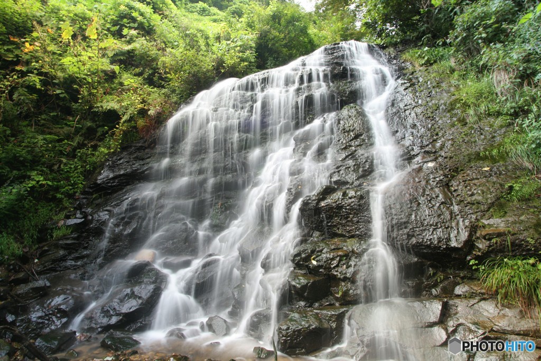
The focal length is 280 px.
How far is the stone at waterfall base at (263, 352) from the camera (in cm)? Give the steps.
Edges: (252, 351), (274, 354)
Physical size: about 32.6 cm
Size in pixels = sqrt((274 - 252)^2 + (354 - 351)^2) = 22 px
Depth = focal length * physical size / size in pixels = 280 * 32.6 / 22 = 414.9 cm
